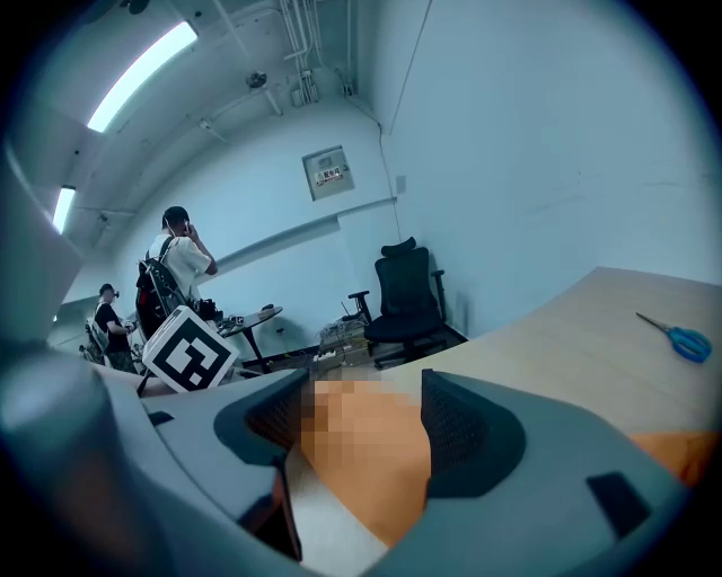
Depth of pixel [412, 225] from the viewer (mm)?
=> 1567 millimetres.
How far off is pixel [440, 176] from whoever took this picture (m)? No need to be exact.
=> 0.94 metres.
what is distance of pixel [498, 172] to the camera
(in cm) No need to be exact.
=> 54 centimetres.
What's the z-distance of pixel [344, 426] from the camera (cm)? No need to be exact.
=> 15 centimetres.
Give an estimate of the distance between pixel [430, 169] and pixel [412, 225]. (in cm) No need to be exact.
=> 60 centimetres.
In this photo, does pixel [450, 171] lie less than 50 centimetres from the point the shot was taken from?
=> Nope.
